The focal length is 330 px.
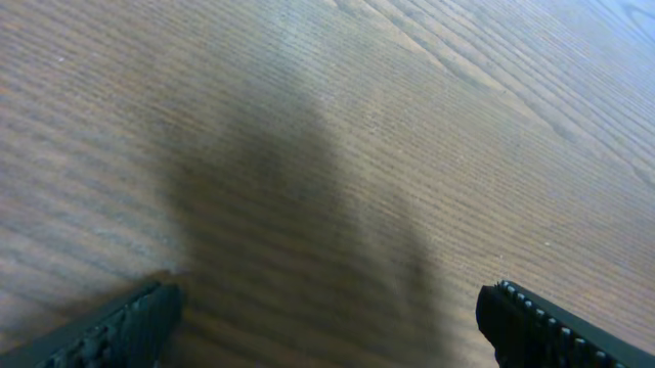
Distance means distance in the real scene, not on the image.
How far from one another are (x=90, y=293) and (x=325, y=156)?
0.094 metres

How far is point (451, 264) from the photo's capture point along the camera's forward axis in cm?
14.9

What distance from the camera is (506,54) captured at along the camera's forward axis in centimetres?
23.7

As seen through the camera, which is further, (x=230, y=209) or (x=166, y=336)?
(x=230, y=209)

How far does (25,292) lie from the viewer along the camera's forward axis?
0.295 ft

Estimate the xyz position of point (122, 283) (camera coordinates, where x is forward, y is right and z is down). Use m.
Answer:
(0.099, -0.063, 0.030)

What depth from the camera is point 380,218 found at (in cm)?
14.3

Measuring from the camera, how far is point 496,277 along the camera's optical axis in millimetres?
156

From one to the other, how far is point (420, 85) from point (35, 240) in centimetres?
17.9

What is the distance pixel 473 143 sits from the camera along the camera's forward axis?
0.186 meters

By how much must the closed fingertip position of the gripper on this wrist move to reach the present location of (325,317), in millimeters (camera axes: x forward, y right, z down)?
(23, 0, 14)

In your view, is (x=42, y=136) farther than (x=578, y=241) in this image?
No

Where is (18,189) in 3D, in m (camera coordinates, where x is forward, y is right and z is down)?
(0.098, -0.093, 0.002)

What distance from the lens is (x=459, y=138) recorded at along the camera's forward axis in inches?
7.17

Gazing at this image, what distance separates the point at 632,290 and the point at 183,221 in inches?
9.63

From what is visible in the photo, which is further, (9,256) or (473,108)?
(473,108)

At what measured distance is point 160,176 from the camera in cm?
11.5

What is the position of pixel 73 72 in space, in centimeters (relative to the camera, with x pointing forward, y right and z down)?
(11.6, -9.1, -4.0)

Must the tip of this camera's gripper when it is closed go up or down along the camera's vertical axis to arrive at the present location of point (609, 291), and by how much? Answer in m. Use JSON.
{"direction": "down", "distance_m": 0.026}

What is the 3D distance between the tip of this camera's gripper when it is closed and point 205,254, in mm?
45

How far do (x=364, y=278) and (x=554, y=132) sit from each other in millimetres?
181

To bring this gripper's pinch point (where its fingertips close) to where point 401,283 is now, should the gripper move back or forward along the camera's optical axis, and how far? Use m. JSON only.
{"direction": "forward", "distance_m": 0.040}

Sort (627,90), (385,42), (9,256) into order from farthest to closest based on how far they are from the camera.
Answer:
(627,90)
(385,42)
(9,256)

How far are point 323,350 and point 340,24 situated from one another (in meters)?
0.159

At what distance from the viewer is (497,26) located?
9.79 inches

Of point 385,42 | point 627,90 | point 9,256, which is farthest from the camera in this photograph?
point 627,90
